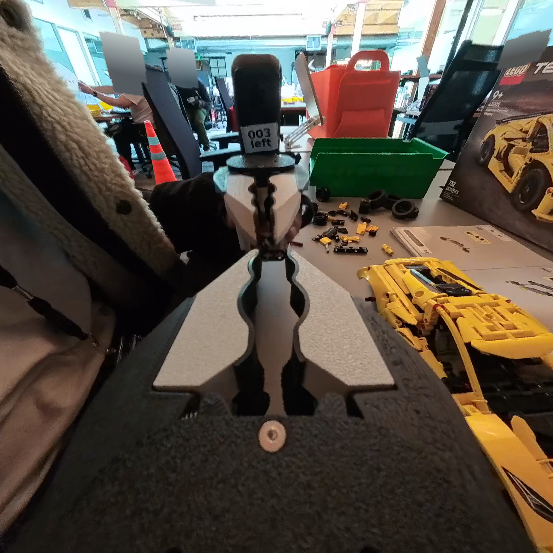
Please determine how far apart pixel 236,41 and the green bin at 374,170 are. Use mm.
6652 millimetres
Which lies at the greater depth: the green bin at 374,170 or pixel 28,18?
The green bin at 374,170
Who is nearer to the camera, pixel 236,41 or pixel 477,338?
Pixel 477,338
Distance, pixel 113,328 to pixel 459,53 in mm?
1855 millimetres
